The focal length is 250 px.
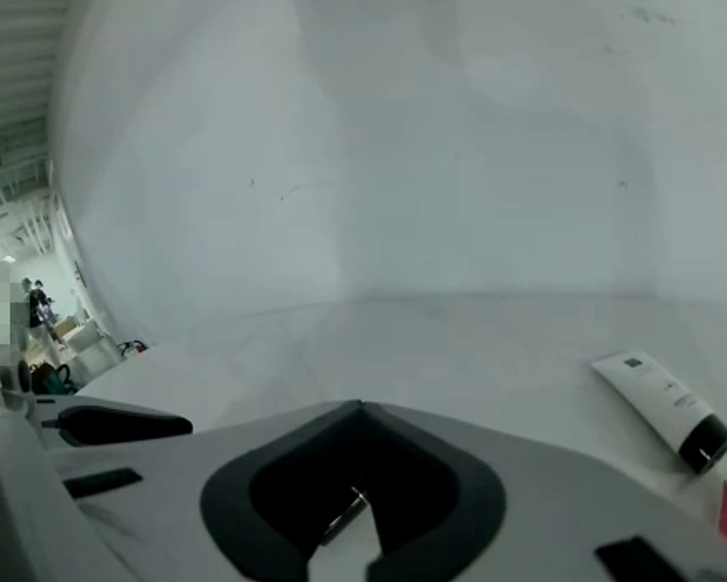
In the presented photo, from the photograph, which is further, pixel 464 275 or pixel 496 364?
pixel 464 275

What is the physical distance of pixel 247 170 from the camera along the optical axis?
36.0 cm

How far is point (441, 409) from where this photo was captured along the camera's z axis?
179 mm

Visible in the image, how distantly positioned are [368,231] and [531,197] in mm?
202

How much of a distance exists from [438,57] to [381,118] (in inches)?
3.69

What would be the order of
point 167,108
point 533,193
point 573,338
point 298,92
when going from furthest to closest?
point 167,108 → point 298,92 → point 533,193 → point 573,338

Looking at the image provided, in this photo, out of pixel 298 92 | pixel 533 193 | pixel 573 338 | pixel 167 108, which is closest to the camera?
pixel 573 338

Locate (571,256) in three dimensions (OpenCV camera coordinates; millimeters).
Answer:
(235, -35, 232)

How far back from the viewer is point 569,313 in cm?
22.1

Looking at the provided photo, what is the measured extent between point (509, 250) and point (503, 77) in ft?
0.619

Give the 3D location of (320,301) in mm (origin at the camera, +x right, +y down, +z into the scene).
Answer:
(-71, 18, 411)

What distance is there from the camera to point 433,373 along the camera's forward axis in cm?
21.4

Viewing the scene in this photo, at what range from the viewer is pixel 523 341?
8.34 inches

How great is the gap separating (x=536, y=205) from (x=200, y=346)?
1.658ft

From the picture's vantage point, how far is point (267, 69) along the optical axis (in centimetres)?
26.8

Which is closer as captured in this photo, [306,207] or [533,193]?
[533,193]

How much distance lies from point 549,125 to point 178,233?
708 mm

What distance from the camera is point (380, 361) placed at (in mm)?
245

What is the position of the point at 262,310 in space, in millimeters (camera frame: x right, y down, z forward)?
(-203, 40, 483)

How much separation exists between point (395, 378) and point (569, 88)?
13.12 inches

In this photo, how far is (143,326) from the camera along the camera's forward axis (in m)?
0.847

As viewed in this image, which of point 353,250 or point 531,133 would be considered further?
point 353,250

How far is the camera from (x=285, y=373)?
0.866 feet
